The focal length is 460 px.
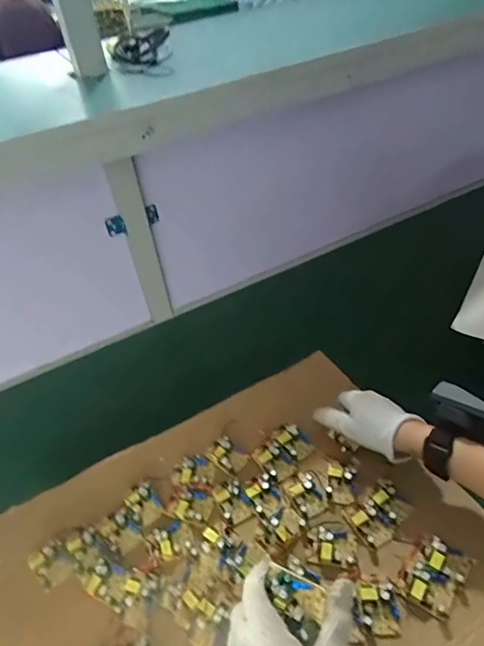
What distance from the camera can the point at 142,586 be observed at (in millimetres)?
473

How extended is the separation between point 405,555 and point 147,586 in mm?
266

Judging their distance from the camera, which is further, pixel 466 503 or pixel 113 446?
pixel 113 446

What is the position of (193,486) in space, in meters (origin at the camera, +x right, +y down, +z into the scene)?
(-0.057, 0.195, 0.553)

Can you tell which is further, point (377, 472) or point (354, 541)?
point (377, 472)

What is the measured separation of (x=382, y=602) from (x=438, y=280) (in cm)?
74.6

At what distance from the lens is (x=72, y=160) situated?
29.41 inches

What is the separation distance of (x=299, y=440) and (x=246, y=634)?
263mm

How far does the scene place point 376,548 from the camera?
48.5 centimetres

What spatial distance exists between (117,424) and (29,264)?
33.3 cm

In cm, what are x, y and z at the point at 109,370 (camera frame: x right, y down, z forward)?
(-25.3, 9.0, 88.7)

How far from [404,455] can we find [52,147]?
67.5cm

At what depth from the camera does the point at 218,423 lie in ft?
1.984

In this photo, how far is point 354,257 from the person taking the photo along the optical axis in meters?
1.100

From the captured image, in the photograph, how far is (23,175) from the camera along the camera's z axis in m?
0.752

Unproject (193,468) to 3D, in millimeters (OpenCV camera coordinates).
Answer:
(-60, 177, 564)

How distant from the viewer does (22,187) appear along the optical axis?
762 millimetres

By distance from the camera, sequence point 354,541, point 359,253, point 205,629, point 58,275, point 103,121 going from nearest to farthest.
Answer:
point 205,629 → point 354,541 → point 103,121 → point 58,275 → point 359,253

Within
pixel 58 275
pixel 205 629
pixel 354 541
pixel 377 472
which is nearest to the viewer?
pixel 205 629

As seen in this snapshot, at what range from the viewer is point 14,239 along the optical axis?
2.624 feet

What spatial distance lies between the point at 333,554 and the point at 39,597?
30.8cm

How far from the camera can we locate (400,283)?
107.5 cm

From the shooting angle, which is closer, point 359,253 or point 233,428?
point 233,428
